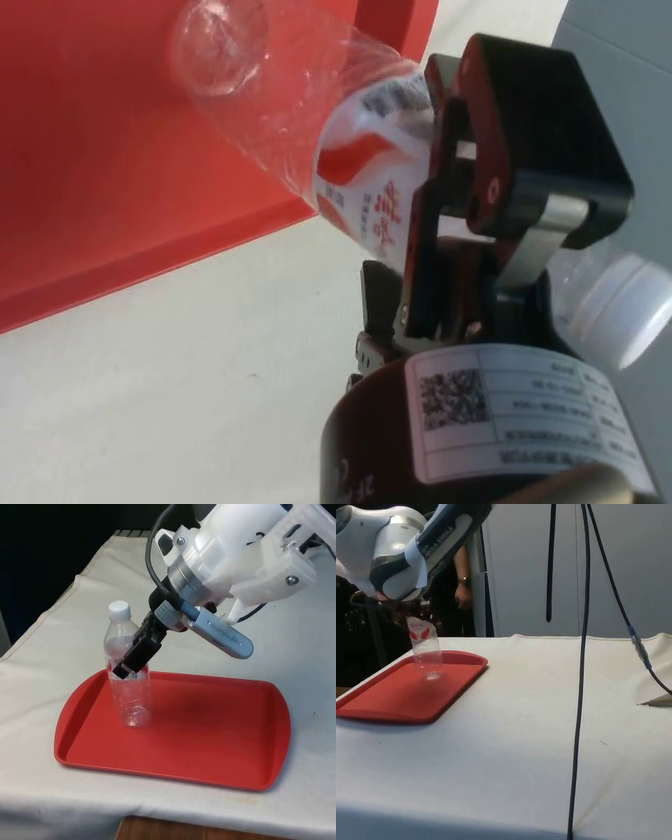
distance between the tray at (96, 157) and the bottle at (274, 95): 0.099 m
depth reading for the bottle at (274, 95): 0.257 m
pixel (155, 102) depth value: 0.302 m
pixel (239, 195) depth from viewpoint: 0.379 m
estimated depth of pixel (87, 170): 0.301 m
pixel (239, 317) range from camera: 0.464 m
